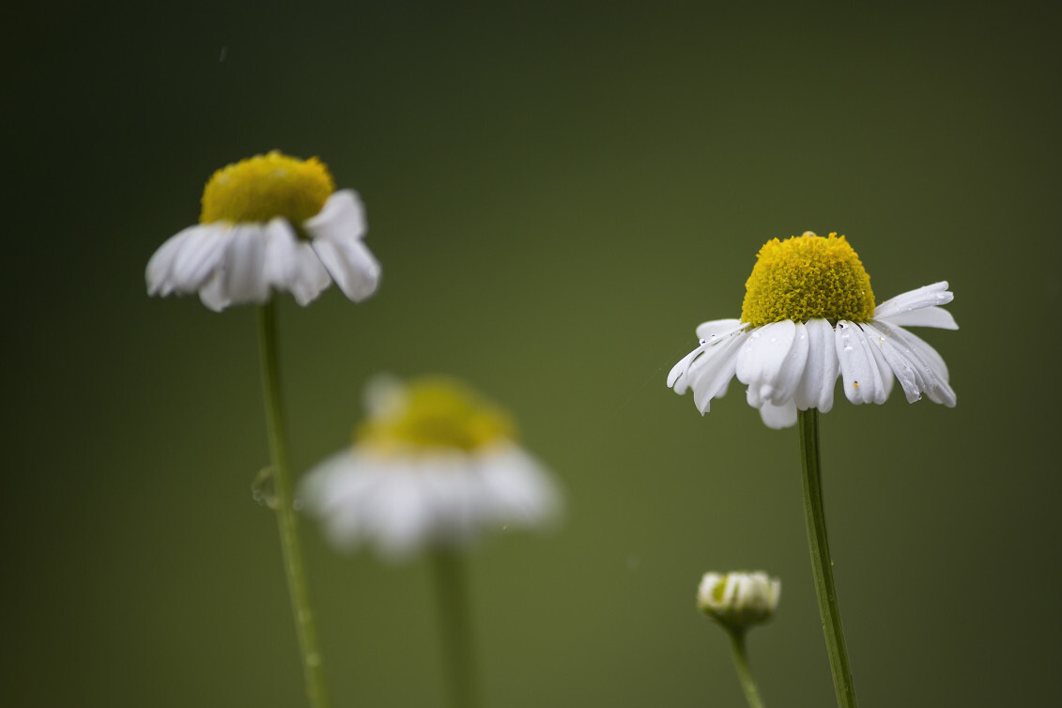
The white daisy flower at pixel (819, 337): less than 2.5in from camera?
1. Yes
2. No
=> 2
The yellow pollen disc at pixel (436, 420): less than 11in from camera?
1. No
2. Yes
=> 2
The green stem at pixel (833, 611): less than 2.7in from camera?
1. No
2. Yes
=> 1
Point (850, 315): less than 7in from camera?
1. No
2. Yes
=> 2
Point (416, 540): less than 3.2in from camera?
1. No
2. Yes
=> 1
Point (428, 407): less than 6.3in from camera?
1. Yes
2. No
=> 1
